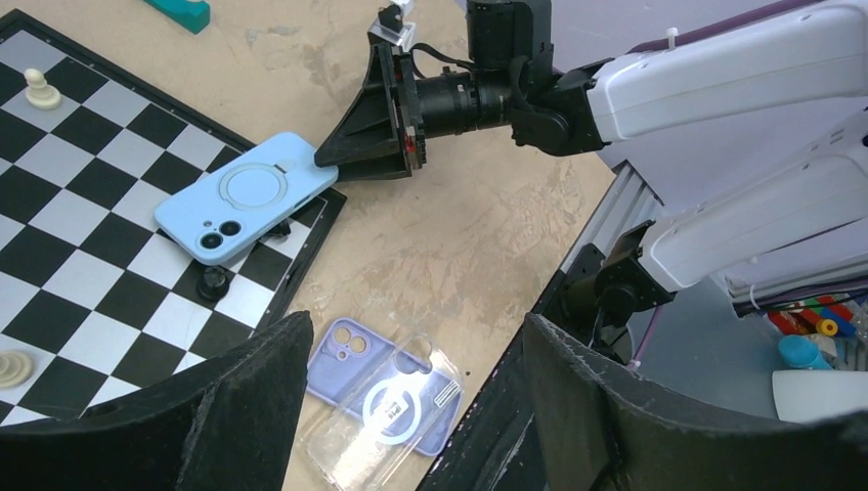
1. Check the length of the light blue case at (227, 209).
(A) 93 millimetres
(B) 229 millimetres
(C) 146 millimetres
(C) 146 millimetres
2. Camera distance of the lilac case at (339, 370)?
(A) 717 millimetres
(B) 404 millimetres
(B) 404 millimetres
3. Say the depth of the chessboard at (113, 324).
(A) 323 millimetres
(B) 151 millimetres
(A) 323 millimetres
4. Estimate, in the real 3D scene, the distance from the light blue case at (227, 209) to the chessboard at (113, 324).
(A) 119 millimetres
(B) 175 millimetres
(A) 119 millimetres
